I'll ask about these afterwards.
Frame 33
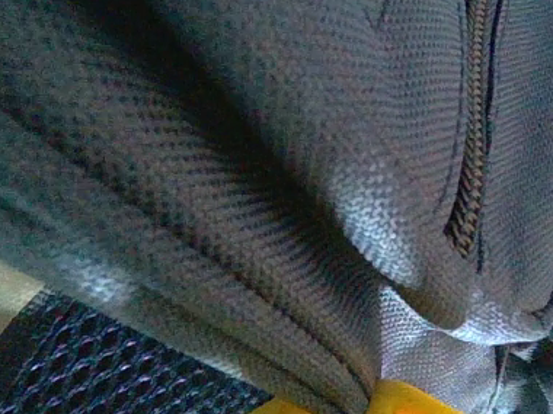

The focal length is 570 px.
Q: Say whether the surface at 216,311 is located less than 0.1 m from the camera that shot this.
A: Yes
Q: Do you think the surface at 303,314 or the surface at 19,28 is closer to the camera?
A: The surface at 19,28
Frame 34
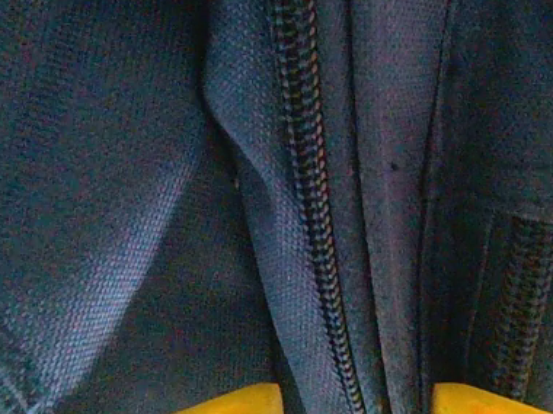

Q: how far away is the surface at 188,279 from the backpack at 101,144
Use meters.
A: 0.029 m
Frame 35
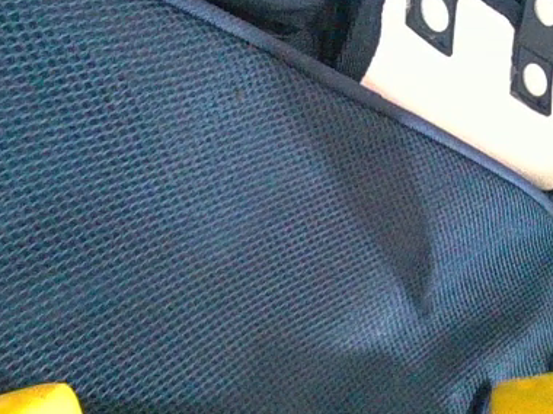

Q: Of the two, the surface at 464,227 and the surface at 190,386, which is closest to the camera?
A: The surface at 190,386
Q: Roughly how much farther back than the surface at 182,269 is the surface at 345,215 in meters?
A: 0.022 m
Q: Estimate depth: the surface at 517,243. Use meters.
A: 0.185 m
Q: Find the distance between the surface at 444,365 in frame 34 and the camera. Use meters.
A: 0.101 m
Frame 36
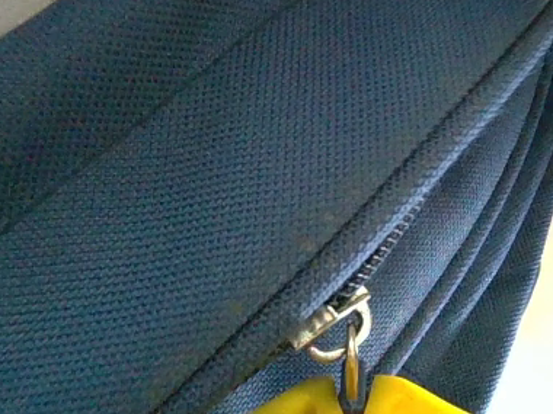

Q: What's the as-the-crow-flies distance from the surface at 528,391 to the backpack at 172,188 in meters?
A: 0.198 m
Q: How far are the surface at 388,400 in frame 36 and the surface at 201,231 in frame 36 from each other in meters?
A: 0.037 m
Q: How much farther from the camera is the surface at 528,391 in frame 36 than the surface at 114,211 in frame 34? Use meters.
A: 0.129 m
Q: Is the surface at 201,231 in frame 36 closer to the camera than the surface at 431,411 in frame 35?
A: Yes
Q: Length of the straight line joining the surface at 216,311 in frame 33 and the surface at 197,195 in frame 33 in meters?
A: 0.015 m
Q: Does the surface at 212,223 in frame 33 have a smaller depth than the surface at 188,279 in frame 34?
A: Yes
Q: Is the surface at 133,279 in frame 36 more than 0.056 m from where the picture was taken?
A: Yes
